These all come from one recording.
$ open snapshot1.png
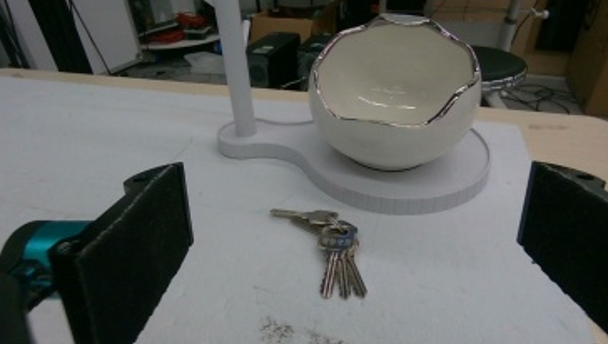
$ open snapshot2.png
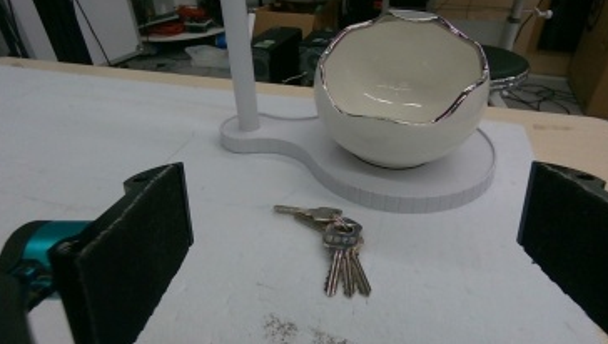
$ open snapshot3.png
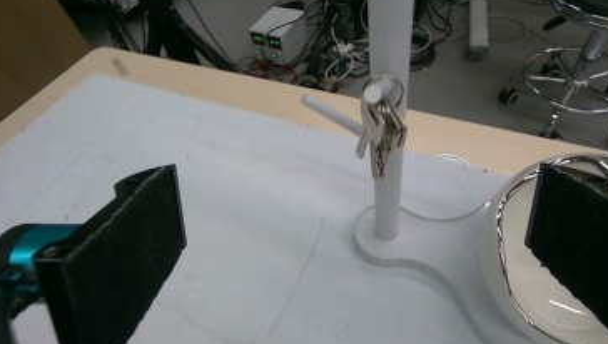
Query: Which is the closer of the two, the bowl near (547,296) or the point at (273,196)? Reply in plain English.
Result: Looks like the bowl near (547,296).
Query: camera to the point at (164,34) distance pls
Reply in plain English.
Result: Estimated at 1393 mm.
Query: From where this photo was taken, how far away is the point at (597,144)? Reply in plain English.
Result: It's 1063 mm away.
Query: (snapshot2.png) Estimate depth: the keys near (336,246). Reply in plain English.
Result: Its depth is about 236 mm.
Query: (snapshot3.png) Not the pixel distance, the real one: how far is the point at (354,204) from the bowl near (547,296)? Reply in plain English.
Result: About 173 mm.
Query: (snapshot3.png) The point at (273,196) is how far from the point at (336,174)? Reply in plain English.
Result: About 71 mm apart.
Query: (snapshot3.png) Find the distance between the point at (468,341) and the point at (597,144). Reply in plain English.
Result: ~1119 mm
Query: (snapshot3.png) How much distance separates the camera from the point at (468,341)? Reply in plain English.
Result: The depth is 275 mm.
